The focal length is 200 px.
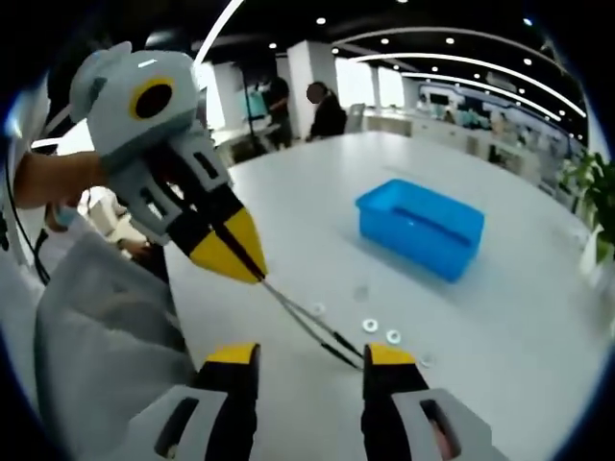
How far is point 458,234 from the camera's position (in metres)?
0.259

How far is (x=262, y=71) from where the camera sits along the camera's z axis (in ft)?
4.218

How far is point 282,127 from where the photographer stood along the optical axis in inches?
81.49

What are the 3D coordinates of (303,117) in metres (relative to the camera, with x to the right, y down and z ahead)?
(-0.130, -2.230, 3.119)

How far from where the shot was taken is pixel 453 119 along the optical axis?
280.2 centimetres

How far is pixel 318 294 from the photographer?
0.727ft

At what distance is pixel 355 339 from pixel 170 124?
22.1 centimetres

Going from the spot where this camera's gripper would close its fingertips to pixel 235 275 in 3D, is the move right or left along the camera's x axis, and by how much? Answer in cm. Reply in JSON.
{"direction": "left", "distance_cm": 5.2}

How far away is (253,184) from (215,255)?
43.2cm

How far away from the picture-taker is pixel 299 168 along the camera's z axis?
1.837 ft

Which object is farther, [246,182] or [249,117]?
[249,117]

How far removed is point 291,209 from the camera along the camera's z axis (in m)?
0.376

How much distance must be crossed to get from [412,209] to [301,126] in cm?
360.7

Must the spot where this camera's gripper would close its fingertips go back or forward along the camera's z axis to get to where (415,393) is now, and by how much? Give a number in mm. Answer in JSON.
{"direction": "back", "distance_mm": 73}

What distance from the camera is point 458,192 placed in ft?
1.247

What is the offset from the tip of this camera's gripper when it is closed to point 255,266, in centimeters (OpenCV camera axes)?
(-4.1, -4.6, 0.7)

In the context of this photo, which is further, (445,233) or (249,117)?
(249,117)

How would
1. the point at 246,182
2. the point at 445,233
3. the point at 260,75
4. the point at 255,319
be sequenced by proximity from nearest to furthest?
the point at 255,319 → the point at 445,233 → the point at 246,182 → the point at 260,75

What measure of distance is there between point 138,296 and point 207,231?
0.198m

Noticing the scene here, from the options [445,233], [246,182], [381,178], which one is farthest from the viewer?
[246,182]

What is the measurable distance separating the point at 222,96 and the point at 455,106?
14.804 ft

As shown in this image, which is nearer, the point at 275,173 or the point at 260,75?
the point at 275,173

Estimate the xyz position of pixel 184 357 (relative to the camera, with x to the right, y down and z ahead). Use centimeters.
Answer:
(-14.1, 12.7, 16.8)

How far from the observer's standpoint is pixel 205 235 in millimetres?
113

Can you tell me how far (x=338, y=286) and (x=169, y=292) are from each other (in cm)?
25.1

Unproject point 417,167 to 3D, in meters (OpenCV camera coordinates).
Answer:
(0.313, -0.222, 0.509)

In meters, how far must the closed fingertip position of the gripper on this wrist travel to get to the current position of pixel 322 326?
0.067
